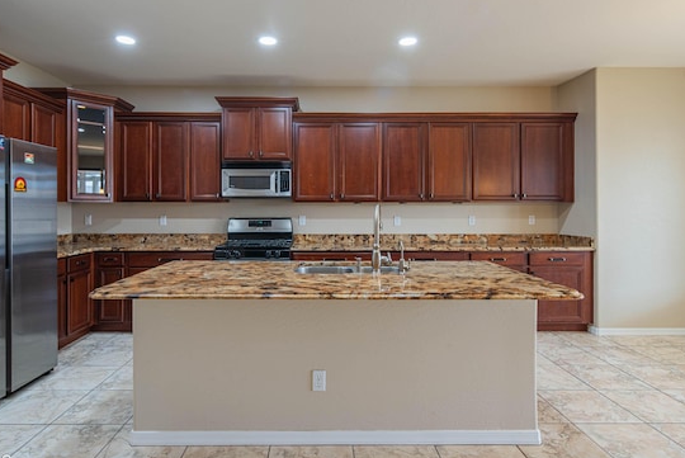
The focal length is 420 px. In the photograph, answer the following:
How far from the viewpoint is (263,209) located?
16.3 feet

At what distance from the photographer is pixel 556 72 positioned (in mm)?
4525

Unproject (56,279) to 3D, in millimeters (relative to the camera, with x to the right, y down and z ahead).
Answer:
(-2308, 407, 3342)

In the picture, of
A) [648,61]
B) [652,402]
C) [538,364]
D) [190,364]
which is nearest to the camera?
[190,364]

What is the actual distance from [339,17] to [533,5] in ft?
4.49

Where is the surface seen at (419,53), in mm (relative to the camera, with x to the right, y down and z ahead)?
(706, -1624, 3903)

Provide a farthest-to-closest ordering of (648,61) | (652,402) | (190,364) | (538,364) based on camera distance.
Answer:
(648,61), (538,364), (652,402), (190,364)

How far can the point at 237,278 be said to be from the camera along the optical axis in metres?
2.30

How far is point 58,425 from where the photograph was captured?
250 centimetres

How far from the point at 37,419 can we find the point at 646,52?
565 centimetres

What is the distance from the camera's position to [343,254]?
176 inches

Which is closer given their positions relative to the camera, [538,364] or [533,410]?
[533,410]

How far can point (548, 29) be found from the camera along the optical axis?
3.39m

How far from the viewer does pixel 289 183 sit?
459 cm

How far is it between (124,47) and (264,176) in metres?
1.76

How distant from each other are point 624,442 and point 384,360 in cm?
140

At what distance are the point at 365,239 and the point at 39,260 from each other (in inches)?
125

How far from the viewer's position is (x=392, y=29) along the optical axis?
3350 millimetres

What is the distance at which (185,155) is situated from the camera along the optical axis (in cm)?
457

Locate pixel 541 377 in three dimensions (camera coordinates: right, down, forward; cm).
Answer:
(152, 113, 335)

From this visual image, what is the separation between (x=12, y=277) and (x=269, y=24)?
257 cm

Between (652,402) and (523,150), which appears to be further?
(523,150)

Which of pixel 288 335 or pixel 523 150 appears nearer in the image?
pixel 288 335
